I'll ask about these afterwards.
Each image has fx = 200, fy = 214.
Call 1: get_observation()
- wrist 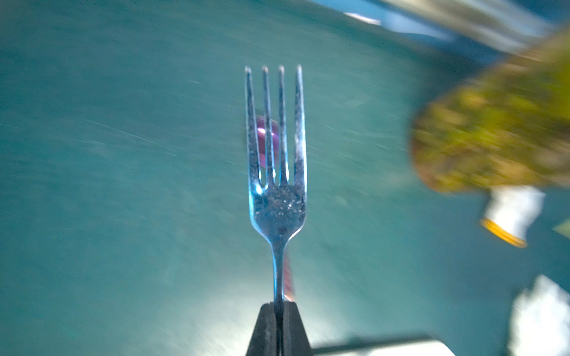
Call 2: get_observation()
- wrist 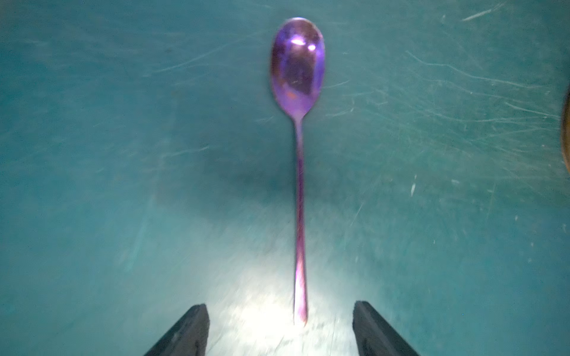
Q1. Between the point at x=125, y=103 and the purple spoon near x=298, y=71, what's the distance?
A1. Around 0.129 metres.

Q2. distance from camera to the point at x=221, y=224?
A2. Around 0.155 metres.

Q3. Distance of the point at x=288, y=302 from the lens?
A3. Around 0.163 metres.

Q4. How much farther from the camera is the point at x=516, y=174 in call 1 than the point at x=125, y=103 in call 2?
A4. 0.079 metres.

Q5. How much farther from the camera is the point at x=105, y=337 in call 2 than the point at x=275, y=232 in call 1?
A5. 0.068 metres.

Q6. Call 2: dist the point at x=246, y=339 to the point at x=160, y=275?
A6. Around 0.084 metres.

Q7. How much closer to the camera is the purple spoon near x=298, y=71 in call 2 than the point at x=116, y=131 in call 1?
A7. 0.068 metres.

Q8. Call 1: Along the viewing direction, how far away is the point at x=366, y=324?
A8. Around 0.279 metres.

